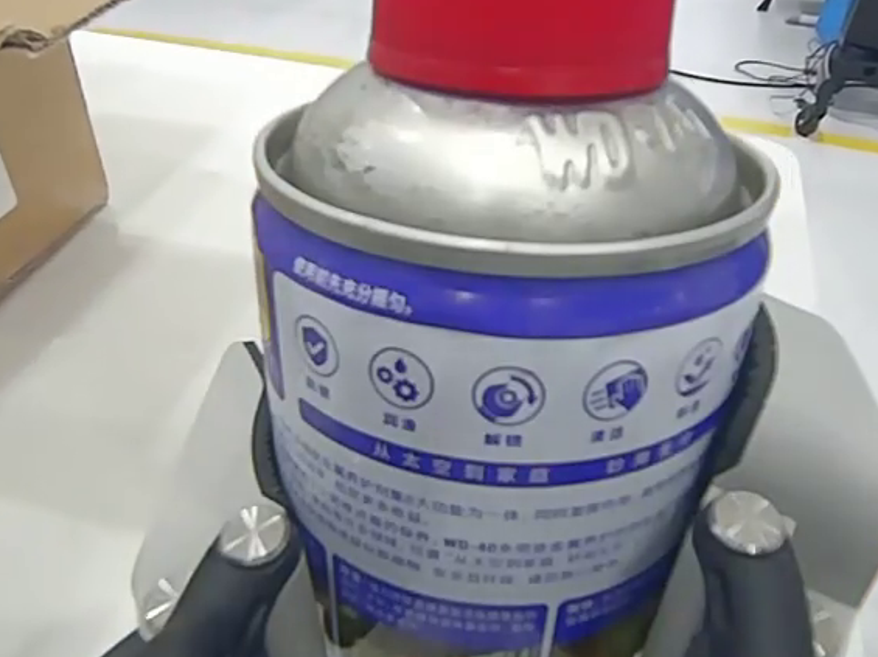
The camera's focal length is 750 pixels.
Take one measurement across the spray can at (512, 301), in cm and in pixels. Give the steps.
Actual span ≈ 5.4 cm
Opposite edges: (261, 301), (756, 301)
Apparent span = 756 - 261 = 495 px
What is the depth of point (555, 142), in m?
0.07
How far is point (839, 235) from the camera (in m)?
1.73
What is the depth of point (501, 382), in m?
0.07
